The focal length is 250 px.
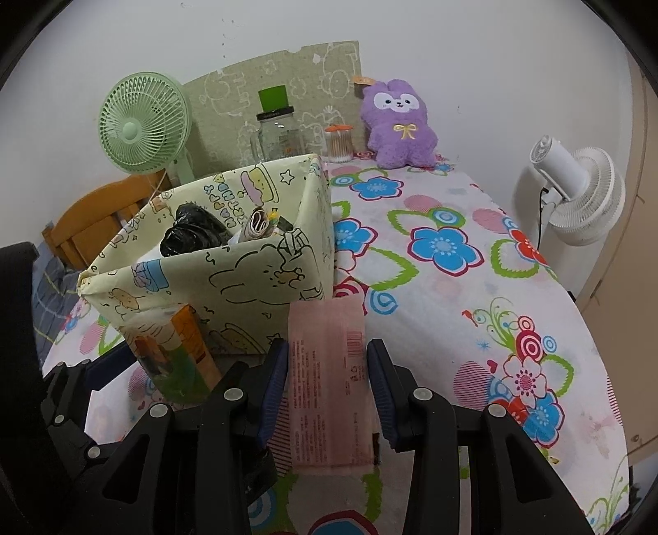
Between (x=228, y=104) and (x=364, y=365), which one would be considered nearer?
(x=364, y=365)

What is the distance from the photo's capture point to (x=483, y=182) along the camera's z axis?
0.564 meters

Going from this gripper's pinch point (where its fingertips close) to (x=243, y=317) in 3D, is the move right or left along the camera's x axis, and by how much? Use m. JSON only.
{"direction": "left", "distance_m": 0.050}

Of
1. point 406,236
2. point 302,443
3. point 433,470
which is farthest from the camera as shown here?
point 406,236

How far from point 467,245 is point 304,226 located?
0.202 meters

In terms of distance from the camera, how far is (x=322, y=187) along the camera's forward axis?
18.7cm

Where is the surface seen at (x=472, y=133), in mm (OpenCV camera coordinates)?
(366, -374, 480)

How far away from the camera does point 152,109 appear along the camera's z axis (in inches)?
11.02

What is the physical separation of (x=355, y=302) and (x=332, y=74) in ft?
1.800

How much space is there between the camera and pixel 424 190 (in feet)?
1.135

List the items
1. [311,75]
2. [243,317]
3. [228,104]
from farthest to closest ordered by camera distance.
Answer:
[228,104]
[311,75]
[243,317]

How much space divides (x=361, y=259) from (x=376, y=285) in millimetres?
40

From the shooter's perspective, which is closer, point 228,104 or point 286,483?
point 286,483

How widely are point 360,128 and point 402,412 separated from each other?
1.955ft

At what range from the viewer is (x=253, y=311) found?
0.139 meters

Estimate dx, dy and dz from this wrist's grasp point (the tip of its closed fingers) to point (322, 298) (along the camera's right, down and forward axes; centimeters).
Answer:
(-0.4, -2.7, 1.0)

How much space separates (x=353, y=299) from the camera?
5.54 inches

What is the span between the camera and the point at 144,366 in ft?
0.439

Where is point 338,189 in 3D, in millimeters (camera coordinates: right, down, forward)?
(18, -145, 382)

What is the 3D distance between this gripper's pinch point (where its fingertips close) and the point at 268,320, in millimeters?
41

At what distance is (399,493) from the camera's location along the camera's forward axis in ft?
0.328

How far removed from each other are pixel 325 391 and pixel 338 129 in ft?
1.517

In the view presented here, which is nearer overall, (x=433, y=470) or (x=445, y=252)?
(x=433, y=470)

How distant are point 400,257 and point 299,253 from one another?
0.500 ft

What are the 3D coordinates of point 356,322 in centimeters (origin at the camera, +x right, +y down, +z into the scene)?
(1.5, 2.1, 13.0)

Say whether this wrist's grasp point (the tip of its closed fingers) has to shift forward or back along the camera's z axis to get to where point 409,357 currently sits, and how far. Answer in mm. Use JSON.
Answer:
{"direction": "forward", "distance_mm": 35}

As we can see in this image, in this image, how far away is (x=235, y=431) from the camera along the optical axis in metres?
0.064
